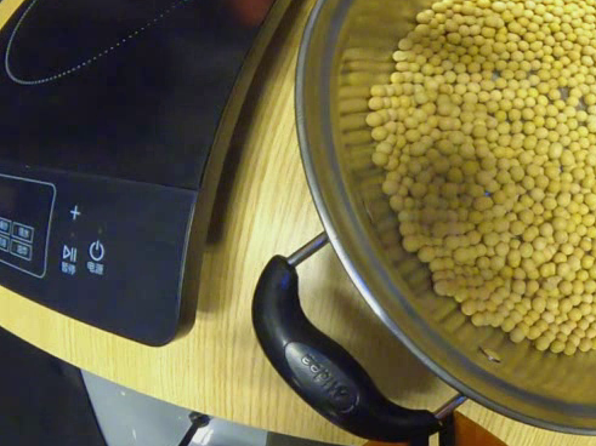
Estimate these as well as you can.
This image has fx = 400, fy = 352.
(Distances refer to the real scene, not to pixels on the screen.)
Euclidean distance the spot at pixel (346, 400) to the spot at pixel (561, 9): 8.5 inches
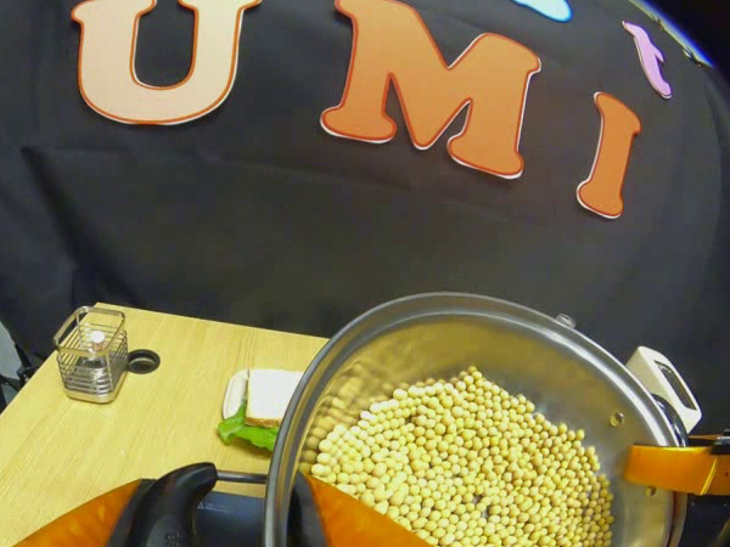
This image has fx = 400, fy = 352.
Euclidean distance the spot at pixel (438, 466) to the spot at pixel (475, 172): 20.5 inches
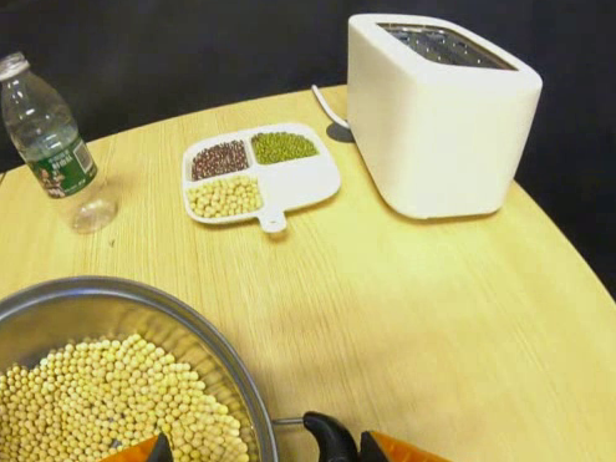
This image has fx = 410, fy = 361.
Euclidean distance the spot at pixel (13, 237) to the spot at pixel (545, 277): 21.9 inches
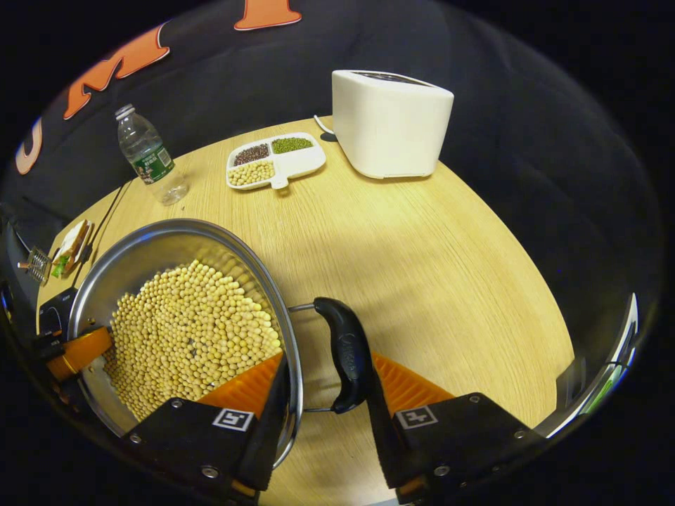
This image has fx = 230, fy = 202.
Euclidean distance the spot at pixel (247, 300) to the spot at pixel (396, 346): 5.4 inches
